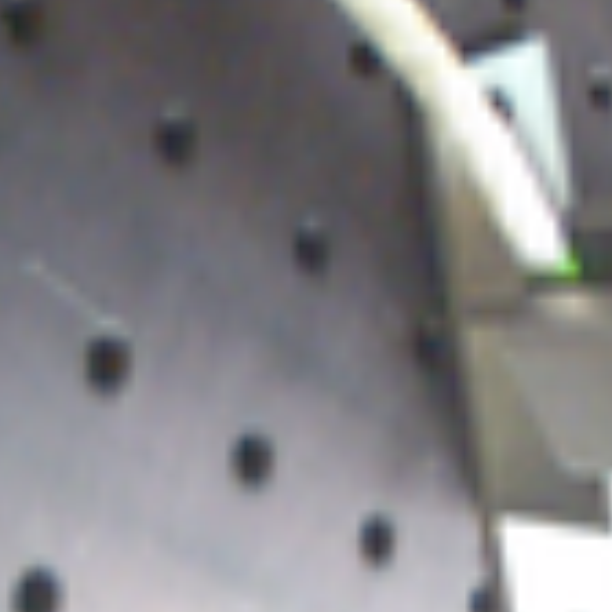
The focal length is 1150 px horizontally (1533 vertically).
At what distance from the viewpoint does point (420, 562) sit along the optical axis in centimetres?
17.4

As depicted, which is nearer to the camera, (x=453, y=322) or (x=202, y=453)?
(x=202, y=453)

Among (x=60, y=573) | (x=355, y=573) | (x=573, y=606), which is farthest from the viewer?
(x=573, y=606)

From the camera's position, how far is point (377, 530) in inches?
6.88

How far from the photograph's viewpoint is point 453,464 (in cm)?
17.9

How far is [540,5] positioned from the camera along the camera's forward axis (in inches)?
7.62

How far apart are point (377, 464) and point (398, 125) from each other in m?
0.039

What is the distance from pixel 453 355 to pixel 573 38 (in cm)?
5.2

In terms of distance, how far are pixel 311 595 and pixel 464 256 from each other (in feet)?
0.152

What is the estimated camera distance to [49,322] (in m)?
0.141

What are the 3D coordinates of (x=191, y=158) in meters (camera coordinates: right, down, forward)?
(-0.015, -0.015, 0.154)

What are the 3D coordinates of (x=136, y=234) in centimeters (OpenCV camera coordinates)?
(-2.2, -0.7, 14.8)

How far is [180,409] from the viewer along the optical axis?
0.151m

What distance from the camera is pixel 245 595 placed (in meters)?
0.156

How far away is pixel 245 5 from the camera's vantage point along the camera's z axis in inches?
6.26

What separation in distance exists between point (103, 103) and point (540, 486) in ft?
0.268

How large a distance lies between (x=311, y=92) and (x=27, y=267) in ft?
0.156

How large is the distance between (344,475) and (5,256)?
5.6 centimetres

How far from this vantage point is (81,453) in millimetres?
143

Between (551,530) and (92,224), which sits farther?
(551,530)

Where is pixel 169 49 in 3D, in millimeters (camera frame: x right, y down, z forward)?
(-18, -26, 152)

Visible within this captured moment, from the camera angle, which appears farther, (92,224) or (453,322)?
(453,322)

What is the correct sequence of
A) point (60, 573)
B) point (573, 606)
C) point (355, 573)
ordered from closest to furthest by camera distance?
point (60, 573), point (355, 573), point (573, 606)
